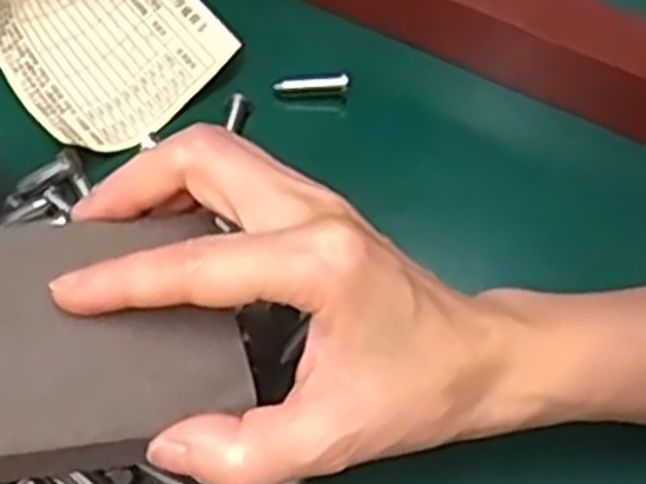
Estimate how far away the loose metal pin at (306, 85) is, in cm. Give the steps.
Edge pixels: (273, 91), (349, 84)
True size ≈ 3.2 cm
Size in the image = √((349 - 273)² + (91 - 84)²) = 76 px
Focal length ≈ 960 px
Distance = focal length × true size / size in the image = 960 × 3.2 / 76 = 40.4 cm
